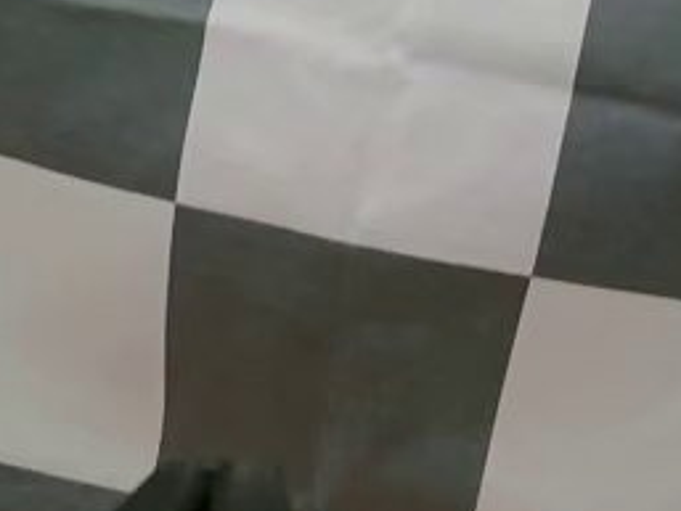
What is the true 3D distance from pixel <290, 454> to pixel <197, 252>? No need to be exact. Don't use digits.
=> Ten centimetres.
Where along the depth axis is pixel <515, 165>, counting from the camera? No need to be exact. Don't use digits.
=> Forty-two centimetres.
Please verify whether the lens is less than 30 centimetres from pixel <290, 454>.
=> No.
